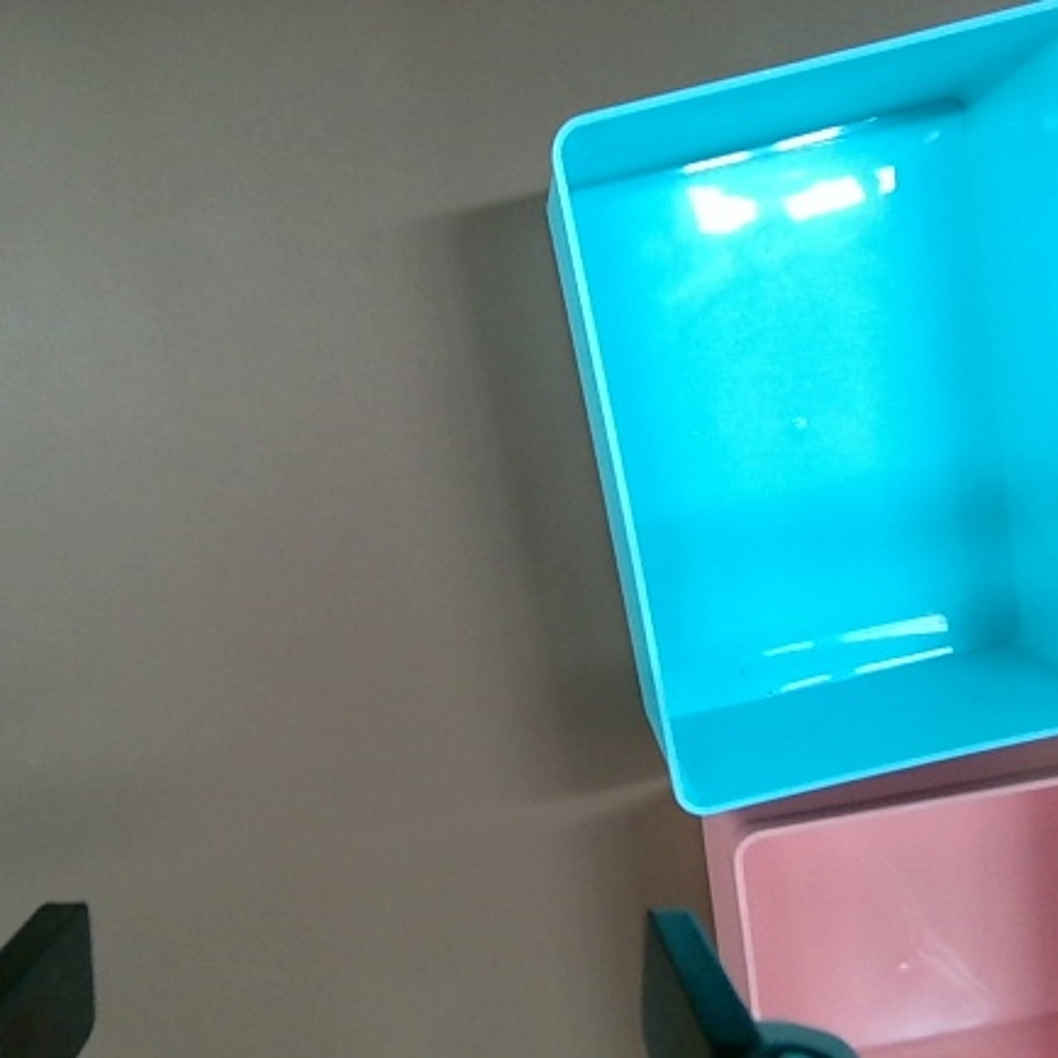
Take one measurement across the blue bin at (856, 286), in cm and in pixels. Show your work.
Physical span ~ 31.7 cm
Opposite edges: (826, 57), (962, 751)
Span in the image = sqrt((962 - 826)**2 + (751 - 57)**2) = 707 px
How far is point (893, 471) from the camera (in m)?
0.519
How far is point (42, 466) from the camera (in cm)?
50.7
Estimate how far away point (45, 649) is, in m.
0.528
